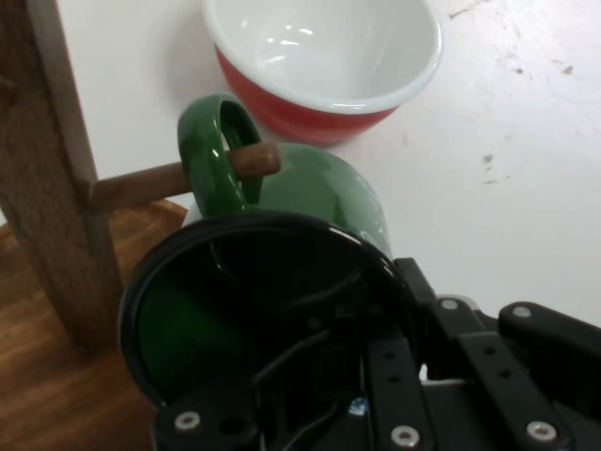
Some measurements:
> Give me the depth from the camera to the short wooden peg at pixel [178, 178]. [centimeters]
Roughly 17.2 centimetres.
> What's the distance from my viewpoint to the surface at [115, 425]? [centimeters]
Roughly 26.9 centimetres.
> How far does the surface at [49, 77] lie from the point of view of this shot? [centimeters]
Roughly 12.8 centimetres.
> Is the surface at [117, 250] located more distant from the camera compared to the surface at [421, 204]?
No.
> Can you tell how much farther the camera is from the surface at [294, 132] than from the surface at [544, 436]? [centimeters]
Roughly 25.6 centimetres.
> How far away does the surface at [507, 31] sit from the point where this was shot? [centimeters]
Roughly 47.7 centimetres.
